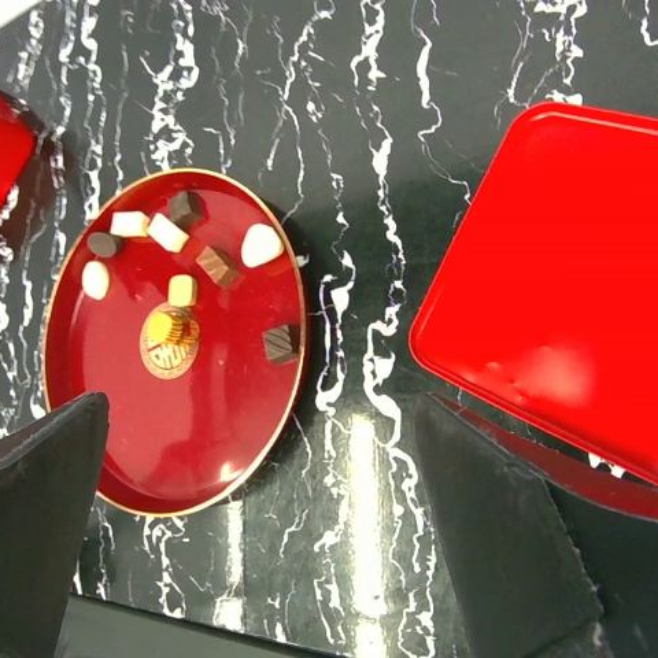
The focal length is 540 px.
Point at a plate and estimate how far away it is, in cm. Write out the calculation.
Position in the image: (199, 411)
Edges: (175, 170), (175, 513)
Apparent span = 513 - 170 = 343 px
Actual span ≈ 29.6 cm
Distance = focal length · actual span / apparent span = 540 · 29.6 / 343 = 46.6 cm
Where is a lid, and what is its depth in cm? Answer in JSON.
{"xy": [558, 314], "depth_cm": 32.5}
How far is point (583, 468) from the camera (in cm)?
8.9
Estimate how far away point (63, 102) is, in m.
0.629
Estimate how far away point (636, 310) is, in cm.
30.4
